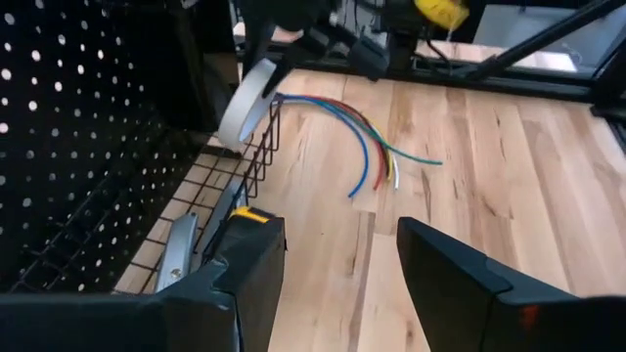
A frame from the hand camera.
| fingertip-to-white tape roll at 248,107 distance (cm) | 21 |
